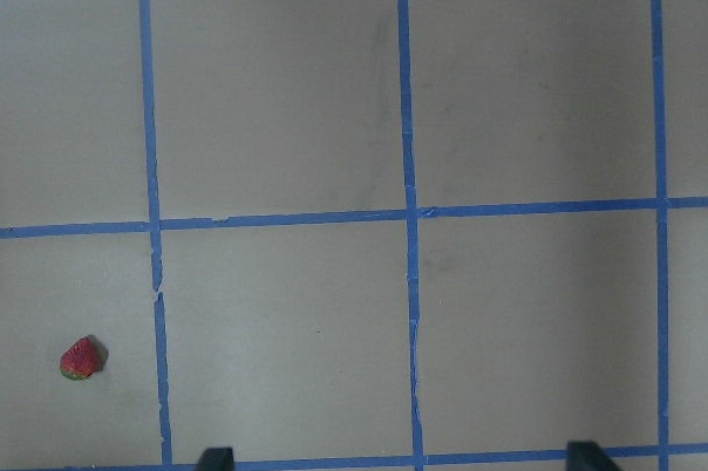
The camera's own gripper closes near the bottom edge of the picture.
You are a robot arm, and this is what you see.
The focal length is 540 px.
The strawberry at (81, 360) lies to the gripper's left.
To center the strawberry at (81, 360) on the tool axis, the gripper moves 26.8 cm left and 6.8 cm down.
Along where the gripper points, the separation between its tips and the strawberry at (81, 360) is 33.2 cm.
